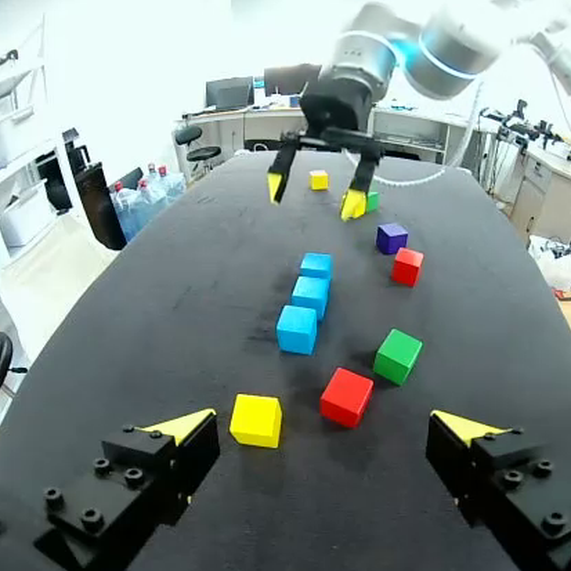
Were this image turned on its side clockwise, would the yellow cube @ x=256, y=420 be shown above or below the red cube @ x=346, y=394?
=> above
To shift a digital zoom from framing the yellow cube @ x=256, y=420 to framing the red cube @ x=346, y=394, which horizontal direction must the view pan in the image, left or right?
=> right
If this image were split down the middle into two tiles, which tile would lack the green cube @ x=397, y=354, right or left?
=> left
